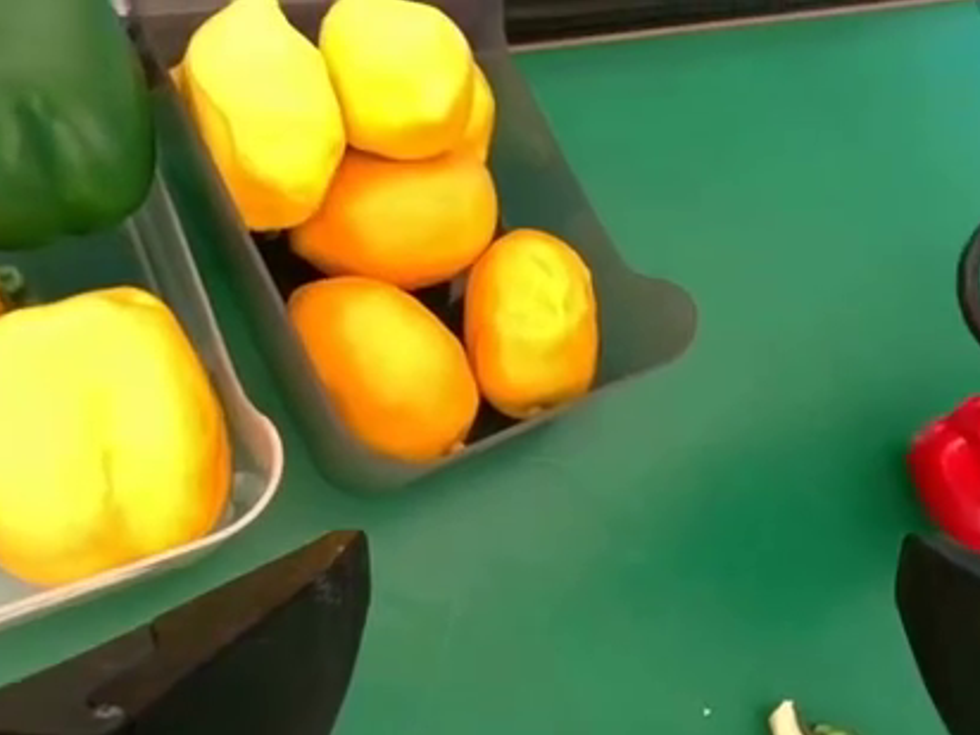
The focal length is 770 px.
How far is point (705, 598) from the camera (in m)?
0.344
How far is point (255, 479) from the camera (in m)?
0.229
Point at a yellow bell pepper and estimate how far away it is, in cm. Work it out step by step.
Pixel: (74, 426)
Edges: (34, 307), (120, 564)
Size in the image = sqrt((120 - 34)^2 + (564 - 307)^2) = 271 px
Actual size: about 7.2 cm
Depth = focal length * actual size / size in the image = 770 * 7.2 / 271 = 20.5 cm
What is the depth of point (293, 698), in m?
0.085
